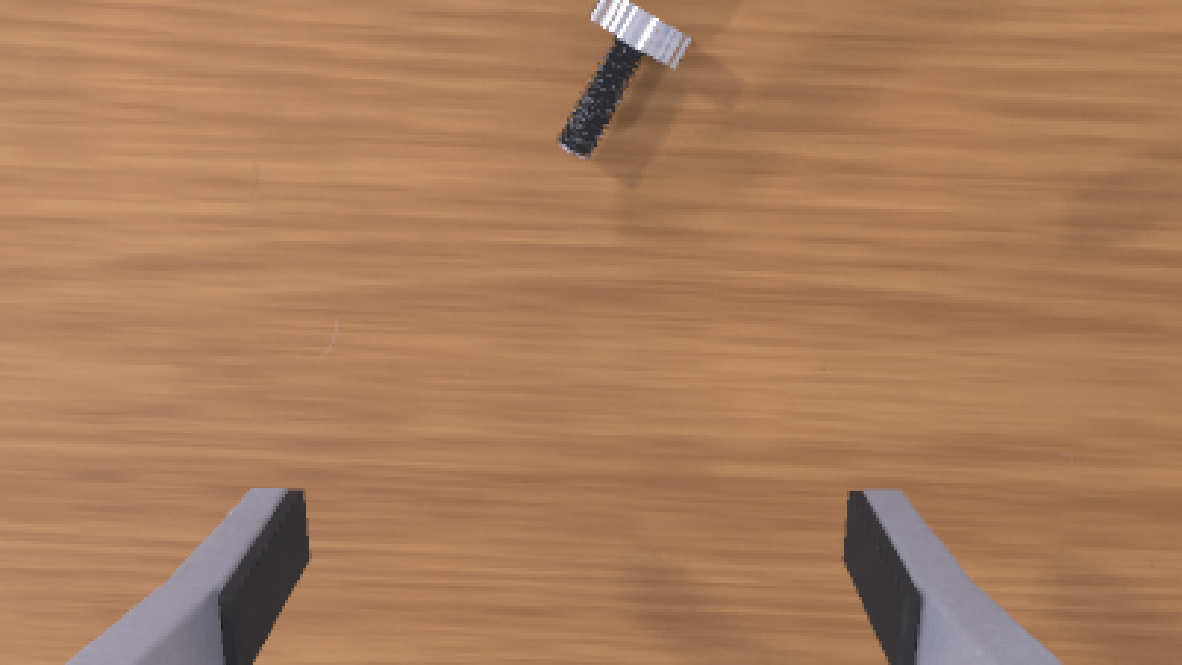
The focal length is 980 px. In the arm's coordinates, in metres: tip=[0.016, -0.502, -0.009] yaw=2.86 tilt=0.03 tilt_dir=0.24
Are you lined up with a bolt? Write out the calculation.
Bolt: at (618, 66)
Where the gripper would land: (593, 366)
Error right in the image ≈ 0.004 m
Error up in the image ≈ 0.064 m
Image right, in the arm's axes = (cos(yaw), sin(yaw)) = (cos(2.86), sin(2.86)) = (-0.961, 0.278)
Image up, in the arm's axes = (-sin(yaw), cos(yaw)) = (-0.278, -0.961)
Move = error right × image right + error up × image up = 0.004 × (-0.961, 0.278) + 0.064 × (-0.278, -0.961) = (-0.022, -0.060) m
New position = tip + move = (0.016, -0.502) + (-0.022, -0.060) = (-0.006, -0.562) m
Distance to move = √((-0.022)² + (-0.060)²) = 0.064 m
Lined up (within 0.02 m)? 0.064 ≥ 0.02, so no
